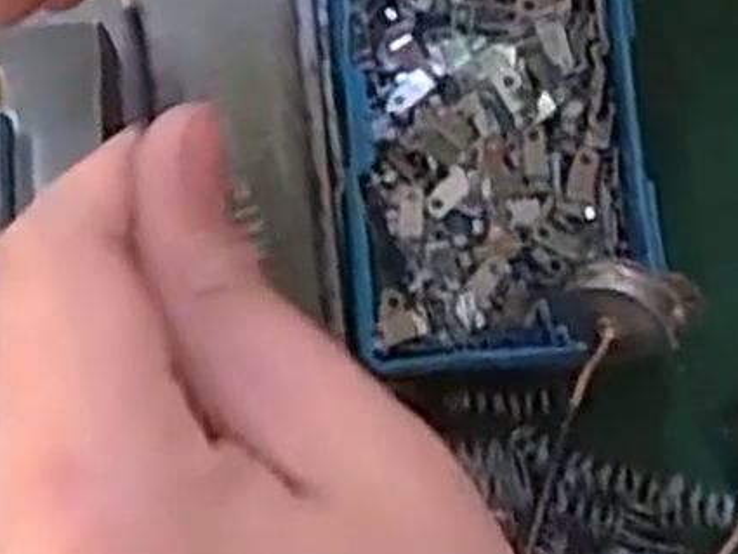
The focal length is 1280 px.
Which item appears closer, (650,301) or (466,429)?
(650,301)

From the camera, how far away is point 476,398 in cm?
30.5

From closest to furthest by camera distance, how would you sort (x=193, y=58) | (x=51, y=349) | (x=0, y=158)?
1. (x=51, y=349)
2. (x=0, y=158)
3. (x=193, y=58)

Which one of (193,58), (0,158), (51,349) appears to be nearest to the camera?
(51,349)

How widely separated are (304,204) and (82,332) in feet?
0.475

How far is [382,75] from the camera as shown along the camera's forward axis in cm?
31.5

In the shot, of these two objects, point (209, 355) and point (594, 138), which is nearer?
point (209, 355)

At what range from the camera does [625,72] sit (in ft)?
1.001

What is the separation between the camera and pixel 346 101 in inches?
11.63

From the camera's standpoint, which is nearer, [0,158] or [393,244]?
[0,158]

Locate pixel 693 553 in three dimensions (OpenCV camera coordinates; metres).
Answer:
(0.074, 0.063, 0.304)

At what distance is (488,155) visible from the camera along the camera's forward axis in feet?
1.033

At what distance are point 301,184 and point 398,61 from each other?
1.82 inches

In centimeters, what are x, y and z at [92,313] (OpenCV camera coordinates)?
(-3.3, 0.4, 15.2)

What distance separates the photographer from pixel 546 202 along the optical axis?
1.026 ft

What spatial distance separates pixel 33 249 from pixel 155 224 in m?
0.017

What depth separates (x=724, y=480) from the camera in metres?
0.306

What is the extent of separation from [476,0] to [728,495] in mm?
132

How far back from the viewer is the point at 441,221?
31.3cm

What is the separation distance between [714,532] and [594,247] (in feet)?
0.232

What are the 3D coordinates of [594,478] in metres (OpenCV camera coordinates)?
(0.052, 0.046, 0.304)

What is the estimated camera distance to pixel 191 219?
0.170 m

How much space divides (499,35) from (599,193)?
0.046 metres
